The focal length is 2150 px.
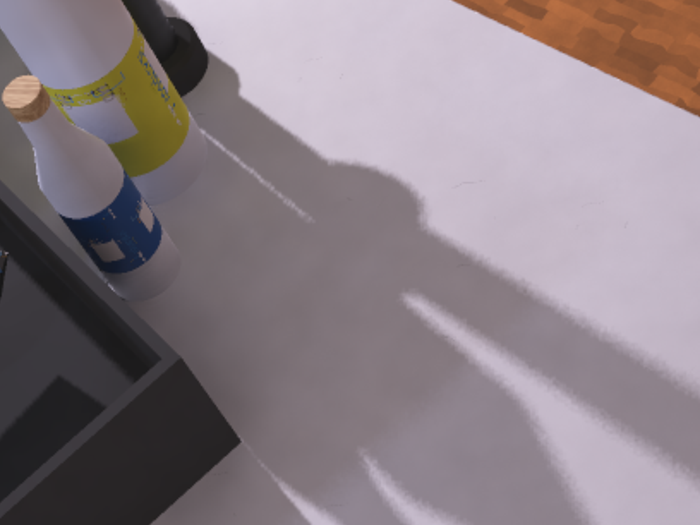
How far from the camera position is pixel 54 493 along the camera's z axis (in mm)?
1483

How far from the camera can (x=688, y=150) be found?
5.263 feet

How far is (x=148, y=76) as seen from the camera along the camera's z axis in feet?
5.440

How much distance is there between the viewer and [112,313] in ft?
5.106

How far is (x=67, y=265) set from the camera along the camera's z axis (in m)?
1.572
